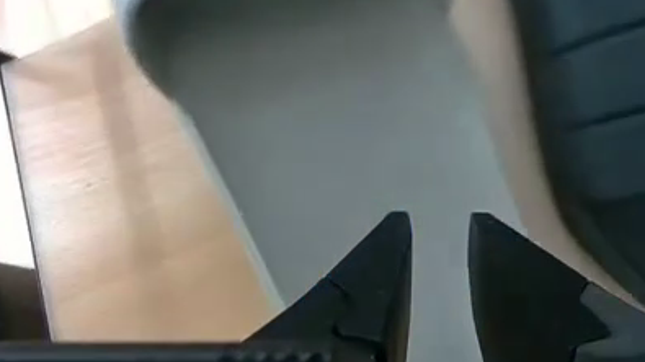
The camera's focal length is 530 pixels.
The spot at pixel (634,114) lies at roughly 0.130 m from the camera.
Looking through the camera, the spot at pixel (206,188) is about 0.227 m away.
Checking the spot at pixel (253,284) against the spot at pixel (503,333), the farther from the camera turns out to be the spot at pixel (253,284).
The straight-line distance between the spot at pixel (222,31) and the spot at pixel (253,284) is 0.098 m.
